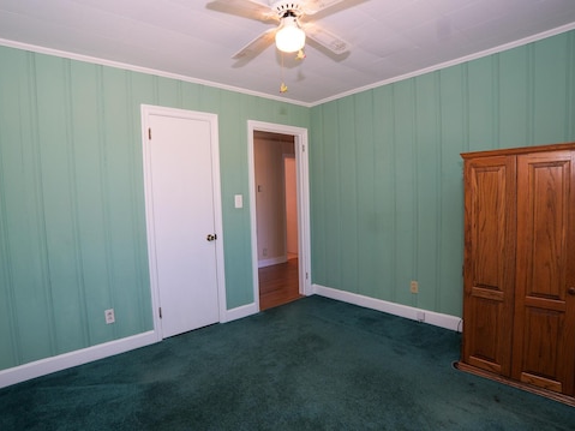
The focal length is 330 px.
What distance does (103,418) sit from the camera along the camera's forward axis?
203 cm

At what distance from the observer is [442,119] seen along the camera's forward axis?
3.32 m

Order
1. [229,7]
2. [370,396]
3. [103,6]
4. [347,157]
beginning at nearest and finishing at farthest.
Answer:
[229,7] → [103,6] → [370,396] → [347,157]

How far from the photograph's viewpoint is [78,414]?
206 centimetres

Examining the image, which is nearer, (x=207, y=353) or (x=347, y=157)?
(x=207, y=353)

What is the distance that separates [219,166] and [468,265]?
8.17ft

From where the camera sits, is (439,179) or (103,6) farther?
(439,179)

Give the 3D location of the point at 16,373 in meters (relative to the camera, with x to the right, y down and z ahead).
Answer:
(-2.06, 1.20, 2.37)

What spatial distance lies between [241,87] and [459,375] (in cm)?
336

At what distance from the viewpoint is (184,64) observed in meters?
2.90

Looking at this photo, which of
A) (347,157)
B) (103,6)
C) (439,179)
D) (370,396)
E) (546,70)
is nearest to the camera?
(103,6)

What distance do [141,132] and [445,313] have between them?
3.45 meters

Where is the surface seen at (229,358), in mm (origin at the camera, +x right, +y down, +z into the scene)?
(-506, 1236, 2819)

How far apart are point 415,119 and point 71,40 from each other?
124 inches

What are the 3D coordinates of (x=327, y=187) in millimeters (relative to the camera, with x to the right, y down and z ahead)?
(510, -364, 4385)

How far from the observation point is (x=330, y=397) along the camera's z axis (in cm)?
228

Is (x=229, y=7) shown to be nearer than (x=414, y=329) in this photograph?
Yes

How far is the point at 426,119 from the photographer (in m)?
3.42

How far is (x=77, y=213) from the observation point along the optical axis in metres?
2.64

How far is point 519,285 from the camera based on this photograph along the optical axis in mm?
2411

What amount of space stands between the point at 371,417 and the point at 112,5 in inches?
118

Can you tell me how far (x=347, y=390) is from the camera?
93.2 inches

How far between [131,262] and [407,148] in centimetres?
301
